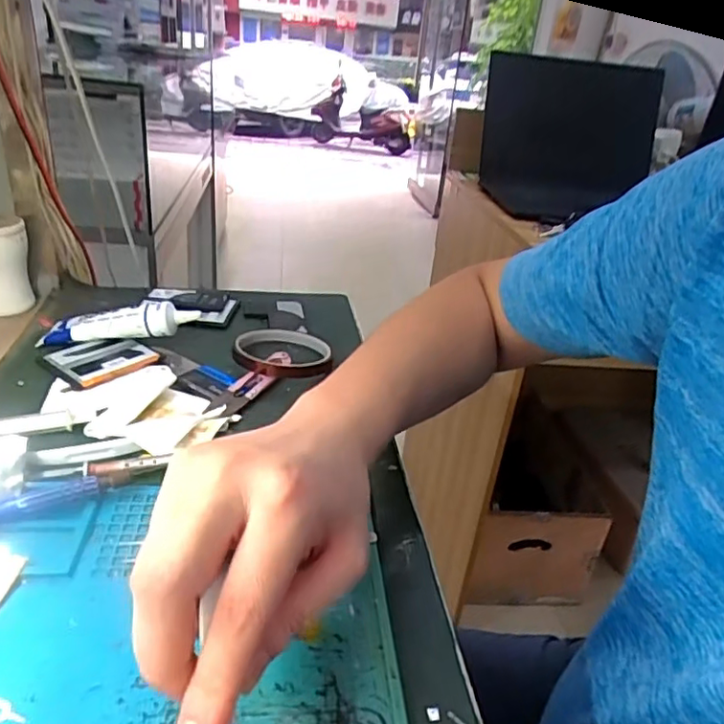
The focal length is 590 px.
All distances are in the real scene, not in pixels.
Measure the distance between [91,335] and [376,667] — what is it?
37.1 cm

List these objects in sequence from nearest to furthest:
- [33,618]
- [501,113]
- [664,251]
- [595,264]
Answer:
[33,618] < [664,251] < [595,264] < [501,113]

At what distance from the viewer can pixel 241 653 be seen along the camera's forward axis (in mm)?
197

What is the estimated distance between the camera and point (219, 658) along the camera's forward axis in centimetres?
19.5

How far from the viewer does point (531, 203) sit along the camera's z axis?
43.36 inches

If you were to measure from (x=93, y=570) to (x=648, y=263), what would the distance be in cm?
34.0

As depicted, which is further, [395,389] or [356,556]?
[395,389]

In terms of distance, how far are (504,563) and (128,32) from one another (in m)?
2.374

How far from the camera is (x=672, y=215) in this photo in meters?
0.313

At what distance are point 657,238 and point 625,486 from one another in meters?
1.116

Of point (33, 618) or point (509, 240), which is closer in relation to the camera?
point (33, 618)

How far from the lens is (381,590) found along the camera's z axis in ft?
1.020

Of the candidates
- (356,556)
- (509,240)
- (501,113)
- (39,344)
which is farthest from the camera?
(501,113)

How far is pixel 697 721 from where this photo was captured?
26.9 cm

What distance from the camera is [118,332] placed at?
50.7 centimetres

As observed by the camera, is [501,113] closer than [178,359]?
No

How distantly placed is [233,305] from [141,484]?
268mm

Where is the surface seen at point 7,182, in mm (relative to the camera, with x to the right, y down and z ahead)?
(-357, -180, 596)

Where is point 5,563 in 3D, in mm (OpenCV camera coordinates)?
(-177, 100, 295)

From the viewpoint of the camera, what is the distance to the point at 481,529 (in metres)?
1.133

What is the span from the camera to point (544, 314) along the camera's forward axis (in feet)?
1.274

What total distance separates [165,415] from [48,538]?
0.125m

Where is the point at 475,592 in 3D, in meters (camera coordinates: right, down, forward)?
(0.227, 0.462, 1.188)
